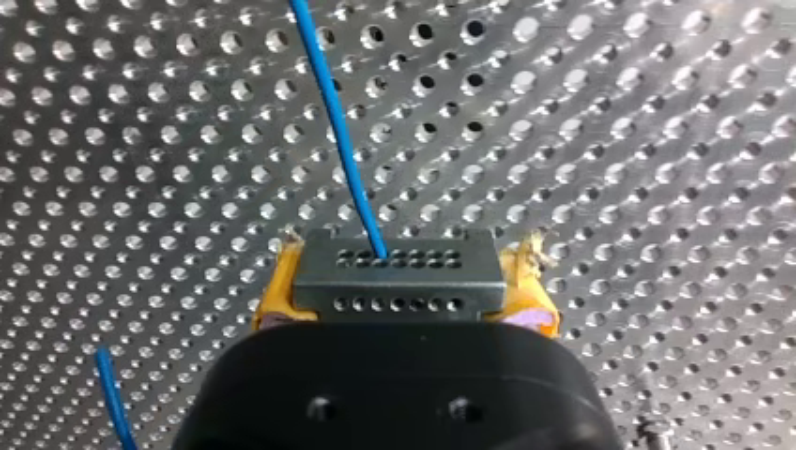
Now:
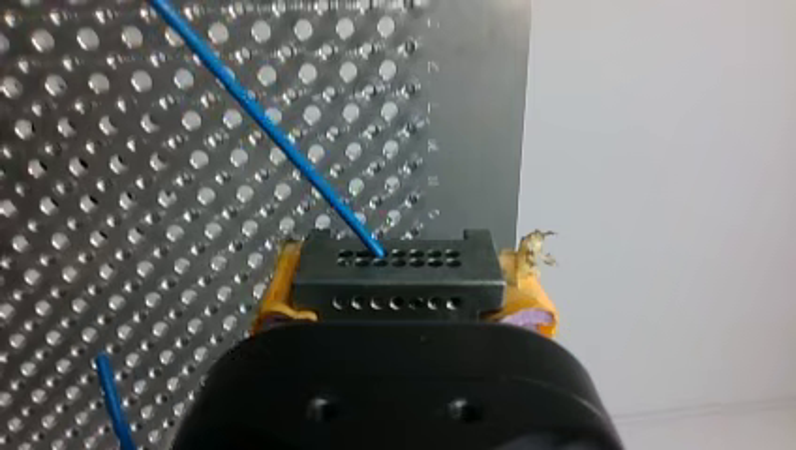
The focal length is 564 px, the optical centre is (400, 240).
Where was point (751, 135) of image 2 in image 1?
out of view
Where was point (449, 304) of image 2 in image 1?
moved
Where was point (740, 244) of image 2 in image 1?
out of view
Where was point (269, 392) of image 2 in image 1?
on the gripper
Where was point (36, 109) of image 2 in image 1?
out of view
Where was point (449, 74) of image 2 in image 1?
out of view
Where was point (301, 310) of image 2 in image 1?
moved
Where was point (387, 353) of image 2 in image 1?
on the gripper
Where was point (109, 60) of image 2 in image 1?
out of view
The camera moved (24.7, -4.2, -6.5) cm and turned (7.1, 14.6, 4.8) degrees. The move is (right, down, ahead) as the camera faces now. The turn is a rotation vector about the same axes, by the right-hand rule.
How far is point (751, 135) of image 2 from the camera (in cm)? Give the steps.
Match in image 1: out of view, so can't triangulate
Estimated depth ~ 43.9 cm
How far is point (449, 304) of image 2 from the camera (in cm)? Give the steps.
Match in image 1: it moved, so can't triangulate
Estimated depth ~ 12.3 cm
